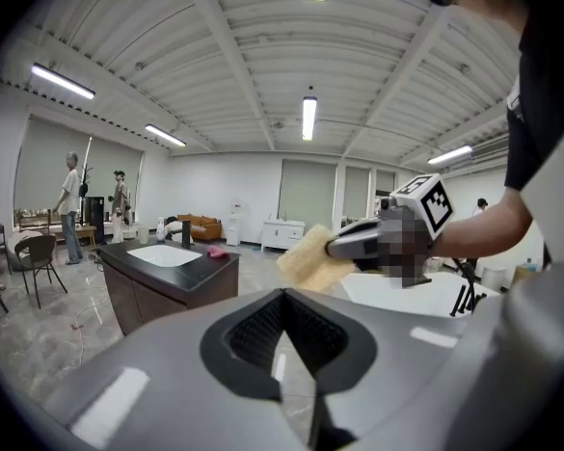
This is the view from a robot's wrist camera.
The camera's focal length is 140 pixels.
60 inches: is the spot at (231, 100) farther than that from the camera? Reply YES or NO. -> YES
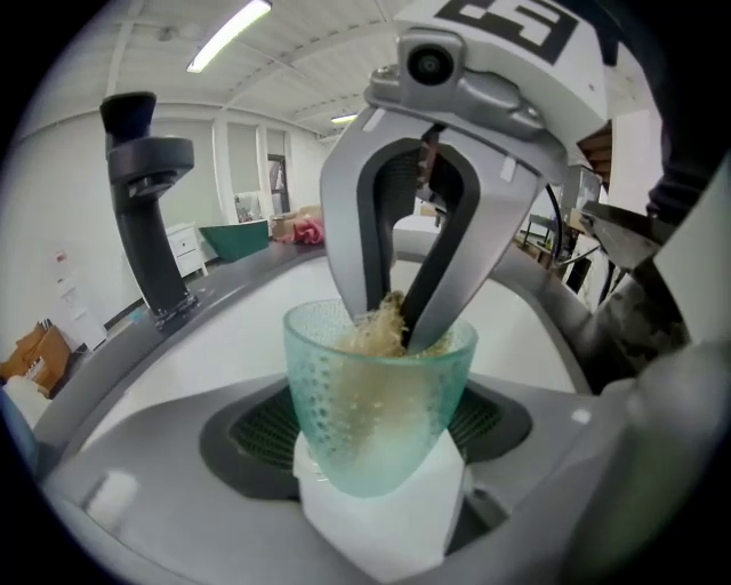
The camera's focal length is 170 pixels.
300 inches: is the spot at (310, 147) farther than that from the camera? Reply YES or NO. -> NO
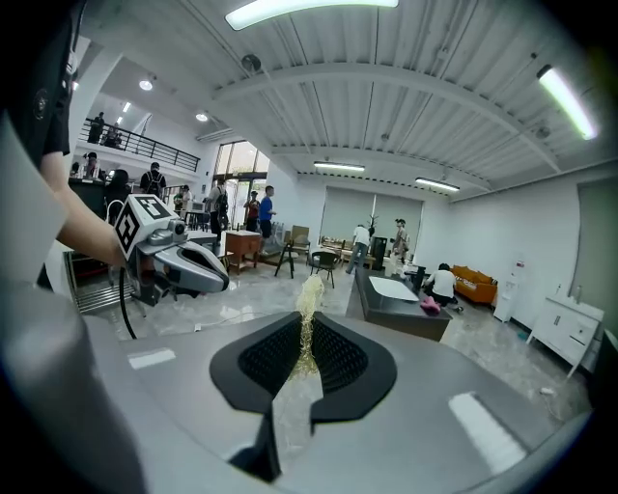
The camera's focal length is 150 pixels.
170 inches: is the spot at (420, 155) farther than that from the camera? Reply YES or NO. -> NO
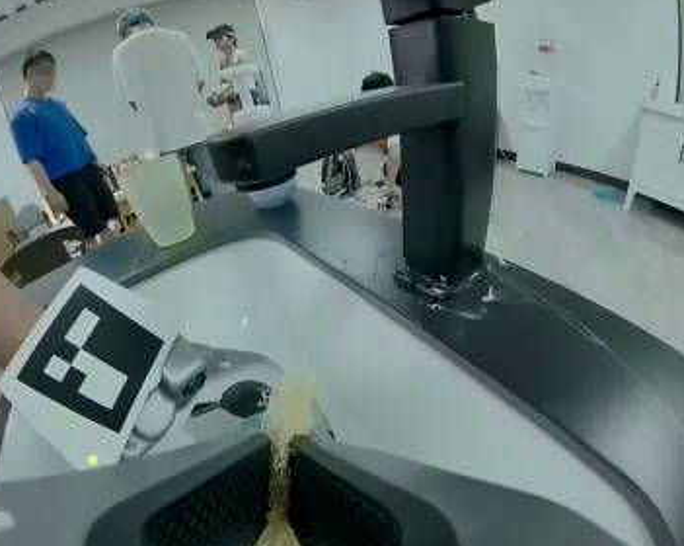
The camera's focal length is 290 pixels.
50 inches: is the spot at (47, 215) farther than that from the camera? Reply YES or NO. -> YES
